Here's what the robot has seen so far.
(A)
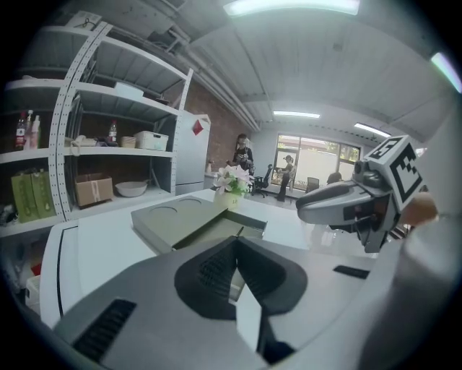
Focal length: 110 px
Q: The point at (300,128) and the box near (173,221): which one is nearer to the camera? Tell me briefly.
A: Going with the box near (173,221).
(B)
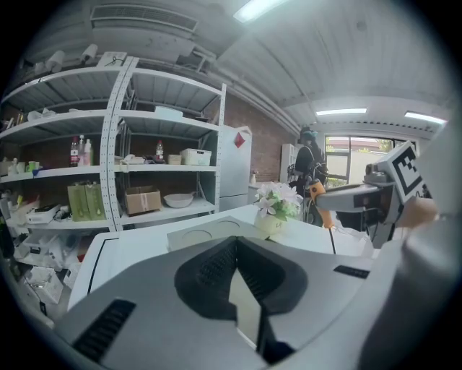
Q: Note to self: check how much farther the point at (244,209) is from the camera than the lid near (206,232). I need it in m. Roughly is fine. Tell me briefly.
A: About 0.3 metres.
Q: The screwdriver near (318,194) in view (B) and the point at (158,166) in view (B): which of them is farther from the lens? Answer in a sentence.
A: The point at (158,166) in view (B) is more distant.
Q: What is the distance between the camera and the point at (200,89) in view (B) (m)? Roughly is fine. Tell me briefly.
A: 0.9 metres or so.
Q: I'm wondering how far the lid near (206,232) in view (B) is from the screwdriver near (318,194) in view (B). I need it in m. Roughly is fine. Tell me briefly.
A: Estimated: 0.3 metres.
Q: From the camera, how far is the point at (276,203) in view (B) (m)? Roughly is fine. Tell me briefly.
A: Roughly 0.4 metres from the viewpoint.
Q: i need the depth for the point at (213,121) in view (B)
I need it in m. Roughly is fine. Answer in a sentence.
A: I'd say 1.2 metres.
